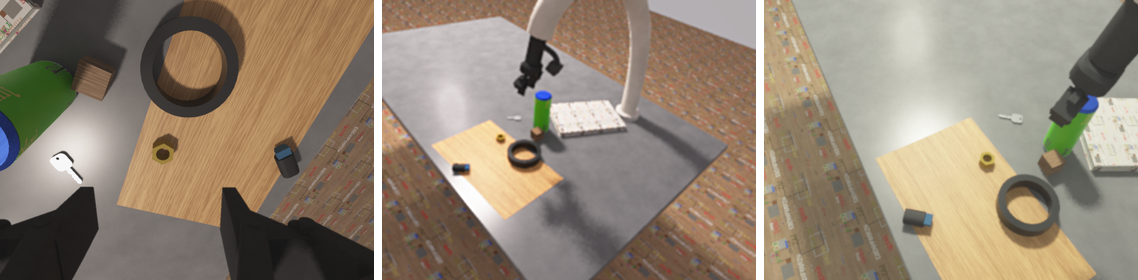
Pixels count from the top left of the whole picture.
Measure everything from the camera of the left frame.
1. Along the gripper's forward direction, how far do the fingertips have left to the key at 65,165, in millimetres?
199
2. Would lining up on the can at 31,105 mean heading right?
nope
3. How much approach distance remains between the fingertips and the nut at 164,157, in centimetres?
20.6
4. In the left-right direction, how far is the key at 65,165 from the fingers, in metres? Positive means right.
-0.137
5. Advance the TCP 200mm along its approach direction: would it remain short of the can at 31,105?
nope
